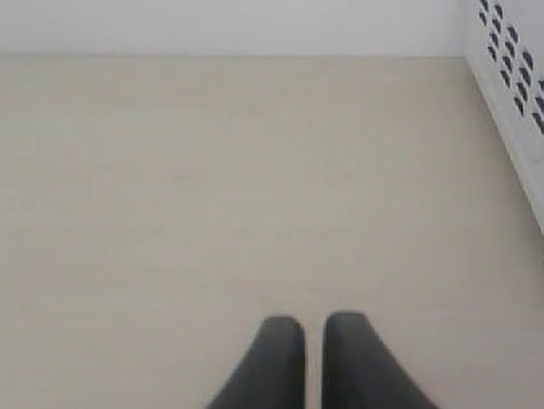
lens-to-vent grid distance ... 455 mm
